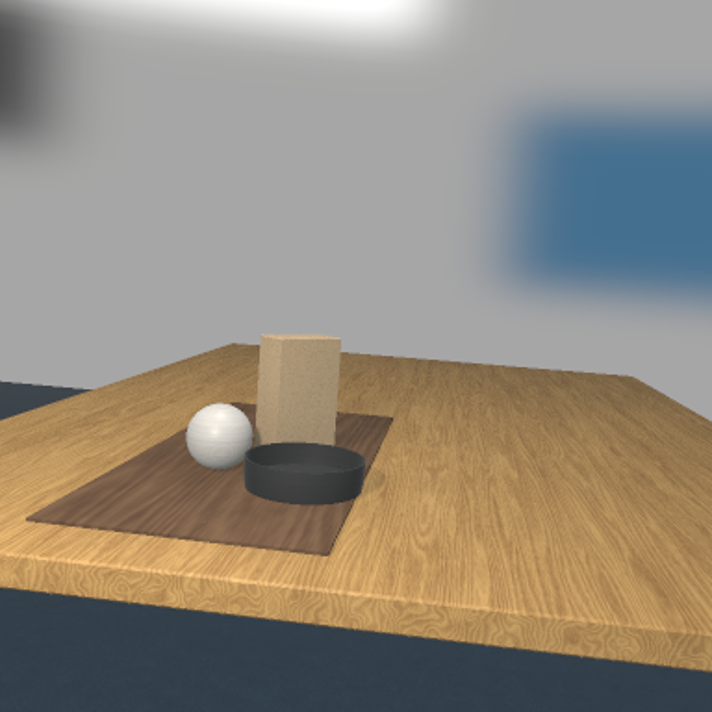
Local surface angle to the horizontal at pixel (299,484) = 88°
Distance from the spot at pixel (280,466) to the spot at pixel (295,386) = 8.4 cm
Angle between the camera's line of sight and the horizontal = 7°
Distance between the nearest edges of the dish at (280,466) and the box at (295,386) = 0.6 cm
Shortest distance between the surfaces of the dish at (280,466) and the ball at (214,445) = 1.0 cm
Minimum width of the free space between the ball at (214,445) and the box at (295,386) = 1.6 cm
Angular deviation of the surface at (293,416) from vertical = 0°
